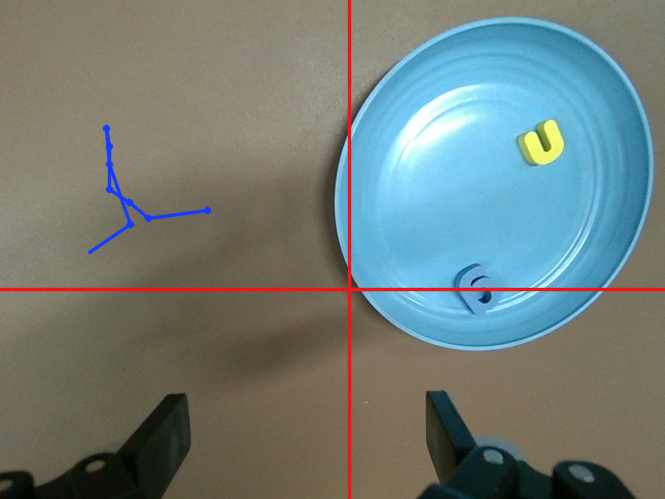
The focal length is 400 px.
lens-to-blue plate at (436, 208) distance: 25.9 cm.
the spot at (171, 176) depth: 24.2 cm.
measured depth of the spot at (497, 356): 29.5 cm.
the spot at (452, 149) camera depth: 25.2 cm.
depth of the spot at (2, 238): 24.0 cm.
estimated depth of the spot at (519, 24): 21.8 cm.
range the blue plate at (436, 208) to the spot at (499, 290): 7.1 cm.
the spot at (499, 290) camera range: 26.9 cm.
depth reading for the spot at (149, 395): 27.4 cm.
